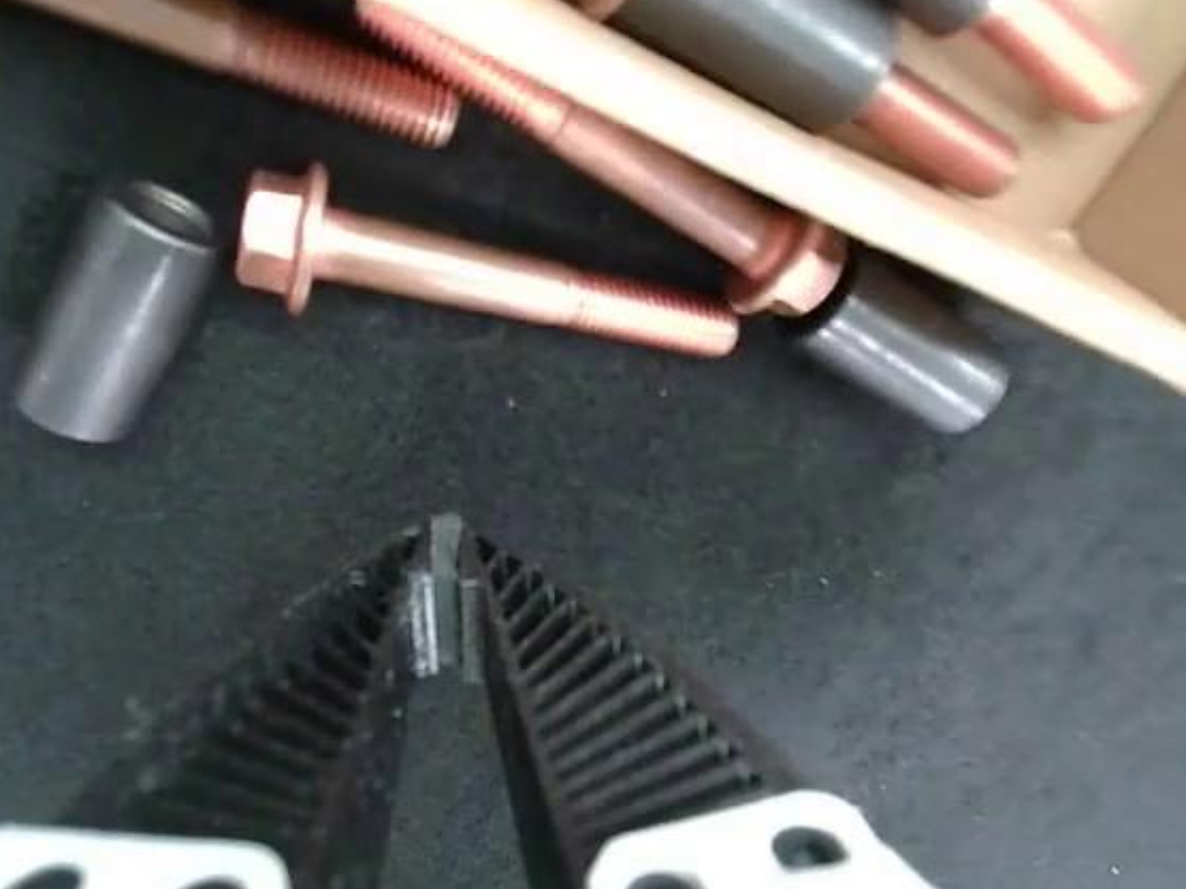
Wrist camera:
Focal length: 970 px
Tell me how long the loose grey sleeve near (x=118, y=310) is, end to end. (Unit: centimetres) Probably 3.6 cm.
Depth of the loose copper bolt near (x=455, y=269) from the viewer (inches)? I'd estimate 5.3 in.
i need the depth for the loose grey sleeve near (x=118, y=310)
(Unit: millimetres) It's roughly 122 mm from the lens.
